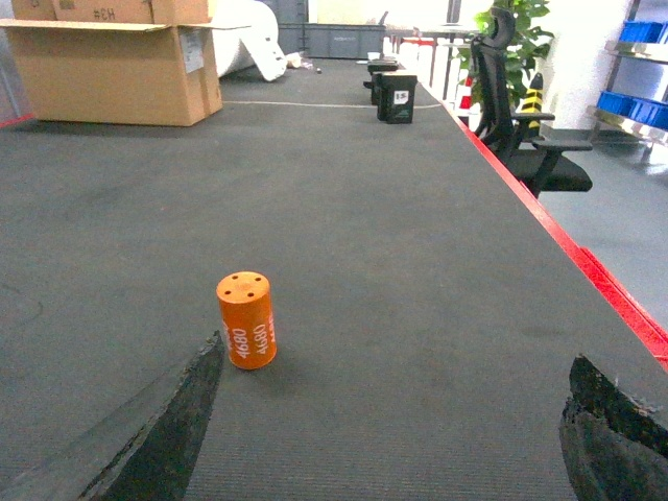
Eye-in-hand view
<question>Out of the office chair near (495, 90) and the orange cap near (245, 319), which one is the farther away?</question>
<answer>That would be the office chair.</answer>
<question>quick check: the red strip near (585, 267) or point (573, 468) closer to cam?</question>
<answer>Should be point (573, 468).</answer>
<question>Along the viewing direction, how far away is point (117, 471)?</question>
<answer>Estimated at 0.062 m.</answer>
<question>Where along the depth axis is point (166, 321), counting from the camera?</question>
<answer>0.444 m or so.</answer>
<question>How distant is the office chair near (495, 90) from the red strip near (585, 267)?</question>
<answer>1.527 m</answer>
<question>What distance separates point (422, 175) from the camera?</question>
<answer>The depth is 0.864 m.</answer>
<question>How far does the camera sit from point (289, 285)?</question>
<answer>Roughly 0.509 m from the viewpoint.</answer>
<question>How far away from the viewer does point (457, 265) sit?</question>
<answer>0.560 m.</answer>
